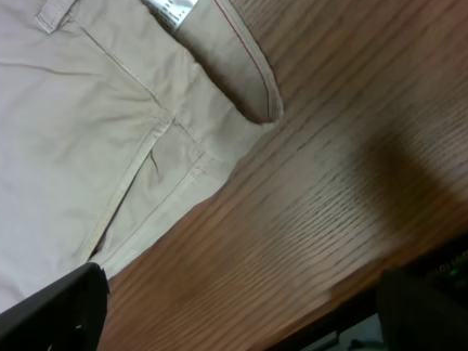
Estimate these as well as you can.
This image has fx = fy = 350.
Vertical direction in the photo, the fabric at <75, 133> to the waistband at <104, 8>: up.
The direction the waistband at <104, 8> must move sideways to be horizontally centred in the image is right.
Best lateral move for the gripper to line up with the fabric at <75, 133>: left.
